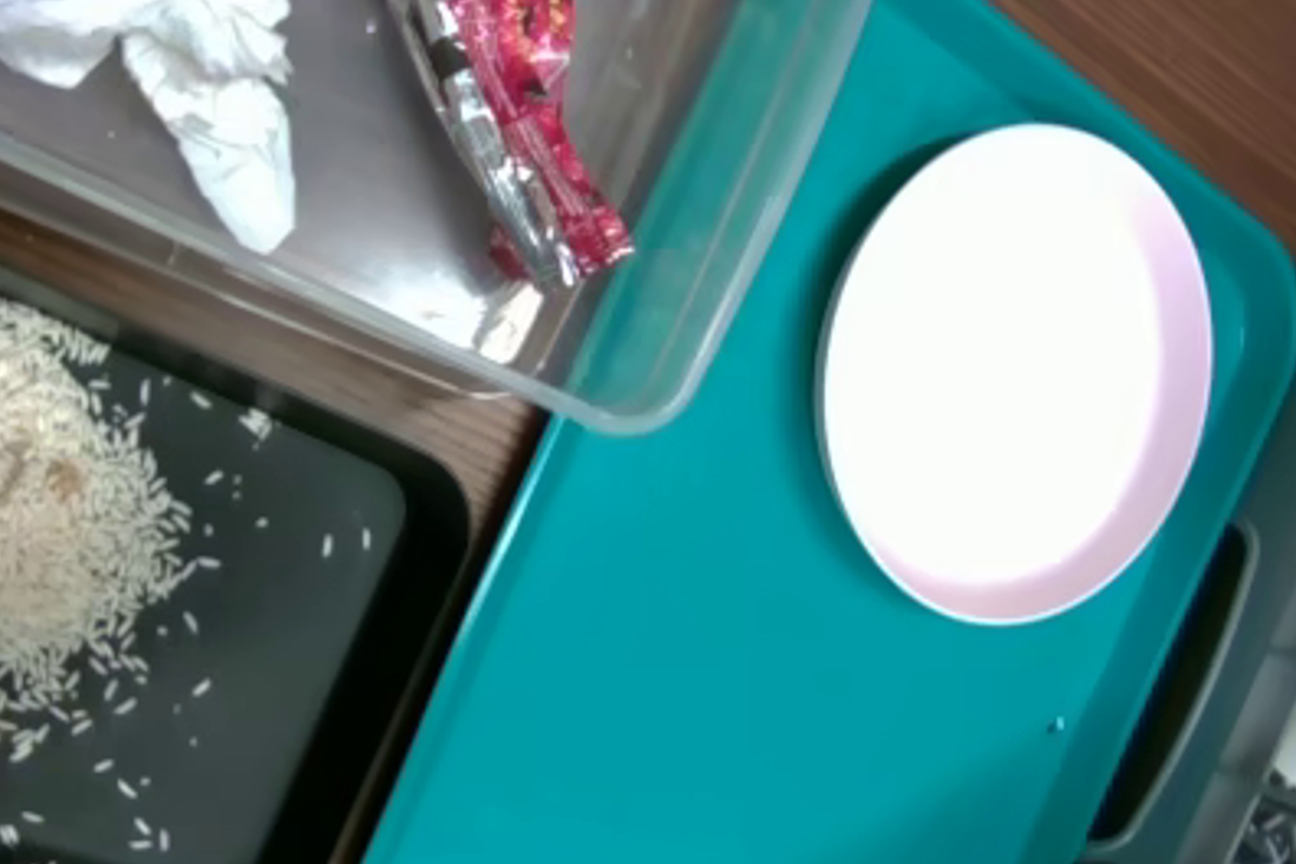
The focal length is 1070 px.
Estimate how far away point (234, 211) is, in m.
0.297
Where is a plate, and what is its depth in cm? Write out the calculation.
Position in the image: (1019, 322)
Opposite edges: (1014, 126), (1014, 620)
Size in the image = 620 - 126 = 494 px
Actual size ≈ 18.7 cm
Depth = focal length × actual size / size in the image = 1070 × 18.7 / 494 = 40.5 cm
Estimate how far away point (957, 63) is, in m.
0.391
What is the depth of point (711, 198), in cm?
29.4
